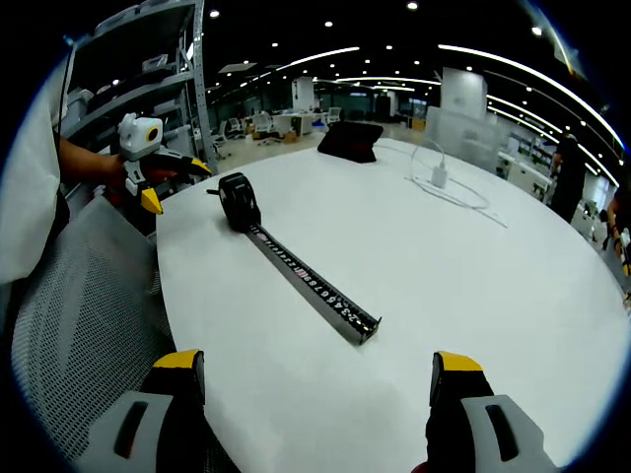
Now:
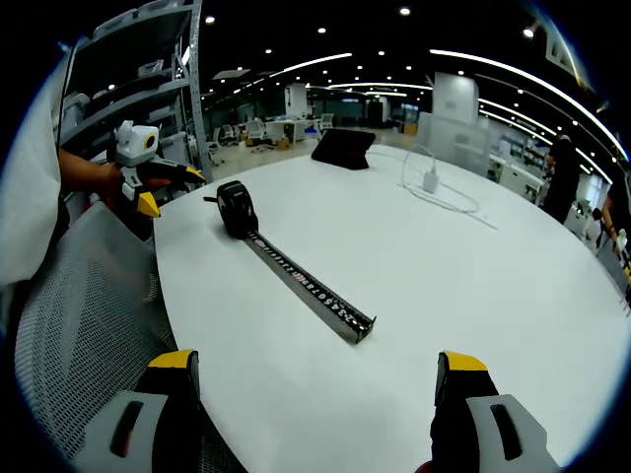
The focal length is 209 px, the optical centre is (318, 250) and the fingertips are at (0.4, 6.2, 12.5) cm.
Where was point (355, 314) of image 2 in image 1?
[359, 314]
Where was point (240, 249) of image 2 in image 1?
[242, 243]
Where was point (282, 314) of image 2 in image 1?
[284, 311]
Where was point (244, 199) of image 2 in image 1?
[245, 191]
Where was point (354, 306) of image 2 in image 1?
[358, 306]
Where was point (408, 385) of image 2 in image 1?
[410, 388]
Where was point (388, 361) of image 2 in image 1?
[392, 362]
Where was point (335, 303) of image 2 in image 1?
[339, 301]
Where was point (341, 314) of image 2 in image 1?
[345, 313]
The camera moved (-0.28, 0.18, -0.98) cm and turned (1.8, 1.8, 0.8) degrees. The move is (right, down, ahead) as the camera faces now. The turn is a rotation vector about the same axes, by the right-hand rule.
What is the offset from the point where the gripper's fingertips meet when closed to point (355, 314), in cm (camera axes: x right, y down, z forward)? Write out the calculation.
Same point in image 1: (359, 314)
Lens distortion: small
With the camera's turn undone = (359, 314) rotated by (-1.8, -1.8, -0.8) degrees = (354, 320)
Parallax in y = 320 − 314 = 6 px, too small to triangulate
Depth by eye ≈ 18.9 cm
Right of the camera ≈ 3.5 cm
Down from the camera ≈ 6.1 cm
Offset = (right, down, depth) − fingertips = (3.5, 6.1, 18.9) − (0.4, 6.2, 12.5) = (3.1, -0.1, 6.4) cm
Is that point where the fingertips would close? no
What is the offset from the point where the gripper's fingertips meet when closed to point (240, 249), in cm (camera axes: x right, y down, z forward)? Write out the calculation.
Same point in image 1: (242, 243)
Lens distortion: small
With the camera's turn undone = (242, 243) rotated by (-1.8, -1.8, -0.8) degrees = (234, 251)
Parallax in x = 234 − 240 = -6 px, too small to triangulate
Depth by eye ≈ 29.4 cm
Right of the camera ≈ -11.5 cm
Down from the camera ≈ -0.1 cm
Offset = (right, down, depth) − fingertips = (-11.5, -0.1, 29.4) − (0.4, 6.2, 12.5) = (-11.9, -6.3, 16.9) cm
Is that point where the fingertips would close? no
